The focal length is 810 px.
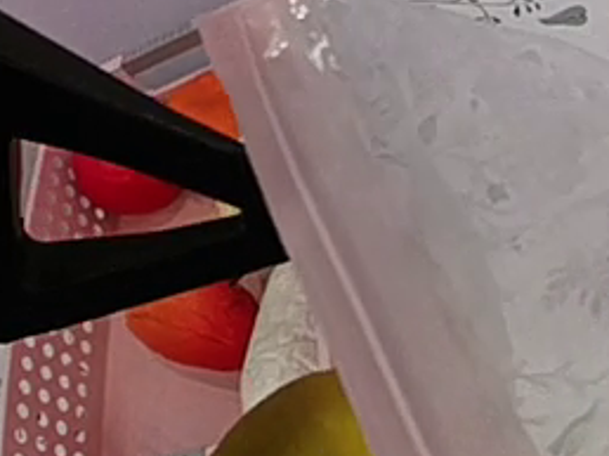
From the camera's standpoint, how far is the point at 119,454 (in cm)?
47.5

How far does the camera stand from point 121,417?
48.8cm

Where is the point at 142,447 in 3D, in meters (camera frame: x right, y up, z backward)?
(-0.100, -0.130, -0.469)

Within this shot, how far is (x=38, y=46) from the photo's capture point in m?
0.133

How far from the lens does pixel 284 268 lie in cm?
42.3

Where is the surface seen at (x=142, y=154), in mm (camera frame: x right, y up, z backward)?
(-28, 13, -139)

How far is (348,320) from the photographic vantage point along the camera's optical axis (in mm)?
93

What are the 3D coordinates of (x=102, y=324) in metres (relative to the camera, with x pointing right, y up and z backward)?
(-0.136, -0.063, -0.526)

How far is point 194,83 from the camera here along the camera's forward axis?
516 millimetres

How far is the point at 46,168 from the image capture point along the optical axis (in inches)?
20.68

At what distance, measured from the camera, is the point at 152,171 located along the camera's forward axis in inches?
5.58

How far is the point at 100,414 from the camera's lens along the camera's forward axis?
0.495 metres
